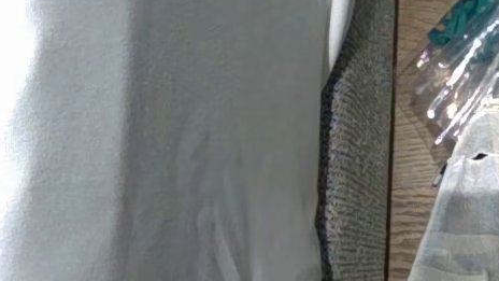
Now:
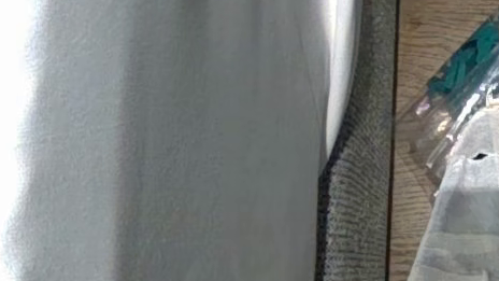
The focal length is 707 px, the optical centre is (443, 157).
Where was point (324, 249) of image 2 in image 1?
[327, 160]
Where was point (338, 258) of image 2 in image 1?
[341, 175]
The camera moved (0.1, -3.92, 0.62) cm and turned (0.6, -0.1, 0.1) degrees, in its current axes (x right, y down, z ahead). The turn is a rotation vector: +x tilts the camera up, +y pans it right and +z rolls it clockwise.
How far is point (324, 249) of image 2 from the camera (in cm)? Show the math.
In image 1: (327, 160)
Lens distortion: small
Corrected for the turn = (327, 160) rotated by (-0.6, 0.1, -0.1) degrees = (328, 168)
Shift in y = 168 - 249 = -81 px
Pixels from centre = 168 - 157 = 11 px
Depth = (focal length · move down - pixels from centre · move ahead) / shift = (707 · (-3.92) - 11 · 0.62) / (-81) = (-2771.44 - 6.82) / (-81) = -2778.26 / (-81) = 34.3 cm
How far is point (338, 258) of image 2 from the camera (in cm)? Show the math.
In image 1: (341, 175)
Lens distortion: small
Corrected for the turn = (341, 175) rotated by (-0.6, 0.1, -0.1) degrees = (342, 183)
Shift in y = 183 - 258 = -75 px
Pixels from centre = 183 - 157 = 26 px
Depth = (focal length · move down - pixels from centre · move ahead) / shift = (707 · (-3.92) - 26 · 0.62) / (-75) = (-2771.44 - 16.12) / (-75) = -2787.56 / (-75) = 37.2 cm
